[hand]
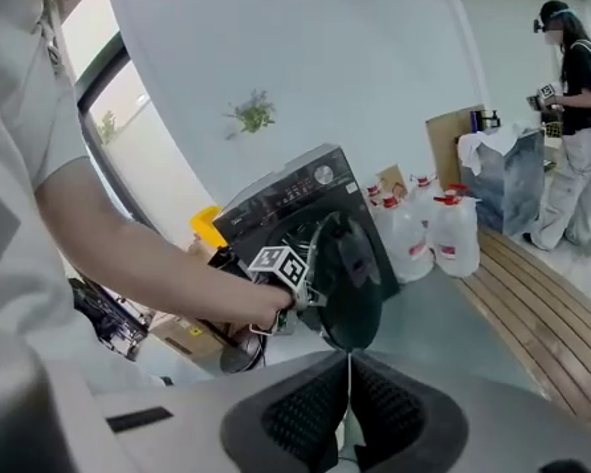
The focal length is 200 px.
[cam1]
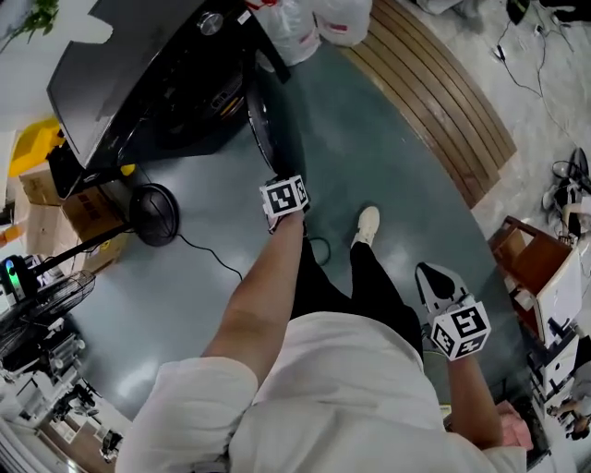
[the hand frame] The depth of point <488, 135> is eighty-nine centimetres.
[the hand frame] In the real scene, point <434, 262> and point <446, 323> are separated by forty-one centimetres, point to point.
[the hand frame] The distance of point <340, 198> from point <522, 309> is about one hundred eight centimetres.
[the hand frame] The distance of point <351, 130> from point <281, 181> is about eighty-nine centimetres.
